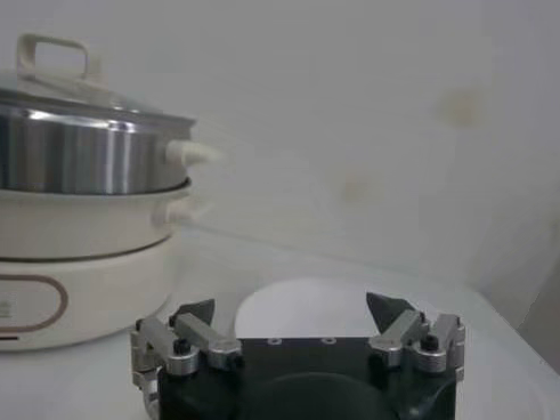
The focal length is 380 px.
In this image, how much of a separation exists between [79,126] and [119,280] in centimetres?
14.5

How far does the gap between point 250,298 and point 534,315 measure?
1.982ft

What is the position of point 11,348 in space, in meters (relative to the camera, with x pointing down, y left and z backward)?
(0.119, 0.230, -0.314)

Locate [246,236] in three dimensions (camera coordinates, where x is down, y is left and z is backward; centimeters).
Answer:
(5.4, 6.7, -75.6)

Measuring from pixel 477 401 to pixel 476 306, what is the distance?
0.300 m

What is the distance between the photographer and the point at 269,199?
74.0cm

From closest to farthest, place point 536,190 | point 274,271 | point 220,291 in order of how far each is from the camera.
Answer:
point 220,291 < point 274,271 < point 536,190

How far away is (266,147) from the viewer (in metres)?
0.724

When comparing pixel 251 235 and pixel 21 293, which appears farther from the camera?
pixel 251 235

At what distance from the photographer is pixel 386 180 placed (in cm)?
70.8

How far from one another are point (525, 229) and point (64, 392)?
75.5cm

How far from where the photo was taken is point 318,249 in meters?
0.744

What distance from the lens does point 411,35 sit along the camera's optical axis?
0.659m

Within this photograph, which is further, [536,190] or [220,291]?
[536,190]

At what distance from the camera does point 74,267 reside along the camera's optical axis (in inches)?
12.60

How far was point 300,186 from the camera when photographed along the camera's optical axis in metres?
0.728

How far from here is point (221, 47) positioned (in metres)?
0.718

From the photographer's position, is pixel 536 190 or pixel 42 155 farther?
pixel 536 190

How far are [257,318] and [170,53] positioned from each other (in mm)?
562

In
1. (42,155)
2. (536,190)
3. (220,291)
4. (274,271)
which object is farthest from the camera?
(536,190)

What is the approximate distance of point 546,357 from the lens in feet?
2.420

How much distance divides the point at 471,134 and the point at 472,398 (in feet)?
1.552

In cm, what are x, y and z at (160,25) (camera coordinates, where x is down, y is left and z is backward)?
(-35.8, 23.3, -73.1)
